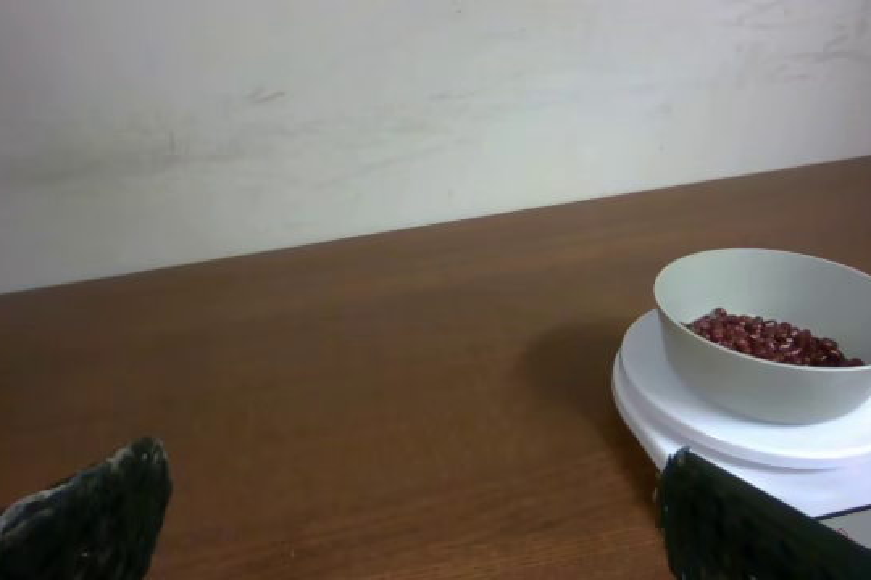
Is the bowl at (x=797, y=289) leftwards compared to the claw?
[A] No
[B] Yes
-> [A] No
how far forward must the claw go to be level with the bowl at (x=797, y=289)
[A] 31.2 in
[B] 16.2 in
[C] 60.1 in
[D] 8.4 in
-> [D] 8.4 in
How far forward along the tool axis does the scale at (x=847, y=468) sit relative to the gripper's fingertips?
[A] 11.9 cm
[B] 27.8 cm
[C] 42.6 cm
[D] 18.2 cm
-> [A] 11.9 cm
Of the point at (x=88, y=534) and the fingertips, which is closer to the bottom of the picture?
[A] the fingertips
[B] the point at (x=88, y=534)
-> [B] the point at (x=88, y=534)
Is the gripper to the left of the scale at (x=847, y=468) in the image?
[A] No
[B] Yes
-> [B] Yes
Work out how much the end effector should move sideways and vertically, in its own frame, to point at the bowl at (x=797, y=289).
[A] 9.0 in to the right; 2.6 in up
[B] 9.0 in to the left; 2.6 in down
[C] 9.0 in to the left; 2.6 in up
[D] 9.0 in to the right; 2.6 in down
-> [D] 9.0 in to the right; 2.6 in down
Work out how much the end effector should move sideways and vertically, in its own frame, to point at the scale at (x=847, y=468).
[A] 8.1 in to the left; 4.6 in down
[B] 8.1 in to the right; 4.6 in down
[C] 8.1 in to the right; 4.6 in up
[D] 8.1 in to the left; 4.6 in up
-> [B] 8.1 in to the right; 4.6 in down
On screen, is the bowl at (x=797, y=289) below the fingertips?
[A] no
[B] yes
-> [A] no
